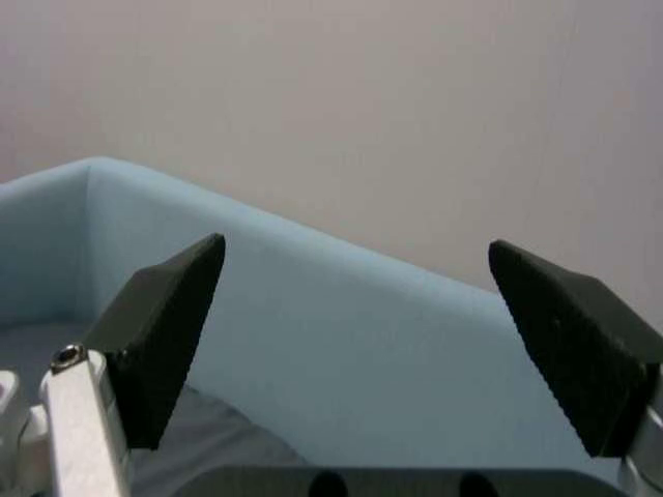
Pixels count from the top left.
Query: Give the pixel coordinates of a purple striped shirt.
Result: not in view
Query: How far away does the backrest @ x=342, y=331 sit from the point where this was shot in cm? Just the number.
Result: 38.5
